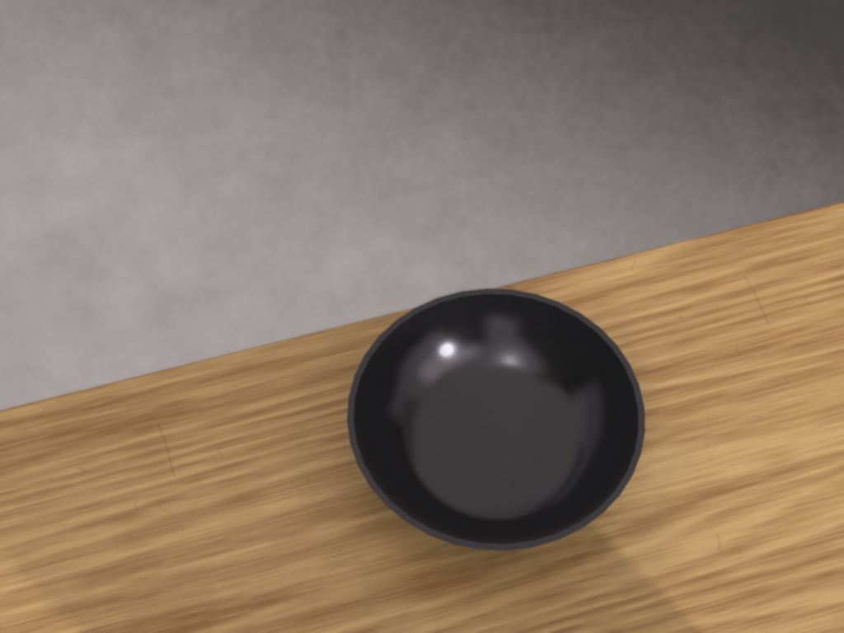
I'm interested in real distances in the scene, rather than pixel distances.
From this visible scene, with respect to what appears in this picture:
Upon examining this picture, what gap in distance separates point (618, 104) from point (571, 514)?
1377 mm

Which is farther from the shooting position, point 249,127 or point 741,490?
point 249,127

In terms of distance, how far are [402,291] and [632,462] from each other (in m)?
1.210

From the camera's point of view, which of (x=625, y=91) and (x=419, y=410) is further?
(x=625, y=91)

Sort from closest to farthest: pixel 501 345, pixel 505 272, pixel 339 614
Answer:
pixel 339 614, pixel 501 345, pixel 505 272

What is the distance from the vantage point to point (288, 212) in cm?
212.4

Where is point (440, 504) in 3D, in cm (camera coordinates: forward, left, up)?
(89.3, -0.9, -8.6)

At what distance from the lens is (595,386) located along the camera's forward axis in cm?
91.2

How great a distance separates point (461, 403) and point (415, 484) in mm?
50

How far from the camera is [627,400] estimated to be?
895mm

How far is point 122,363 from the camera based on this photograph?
2.022m

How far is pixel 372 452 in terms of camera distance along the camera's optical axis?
88.8 centimetres

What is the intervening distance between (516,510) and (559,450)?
3.8cm

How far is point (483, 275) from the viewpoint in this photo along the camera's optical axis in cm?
208.2

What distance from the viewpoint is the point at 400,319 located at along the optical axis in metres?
0.909

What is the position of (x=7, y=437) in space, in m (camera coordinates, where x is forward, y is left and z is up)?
(0.917, 0.195, -0.057)

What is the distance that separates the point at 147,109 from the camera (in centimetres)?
219.7

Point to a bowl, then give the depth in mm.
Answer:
(496, 419), 919 mm
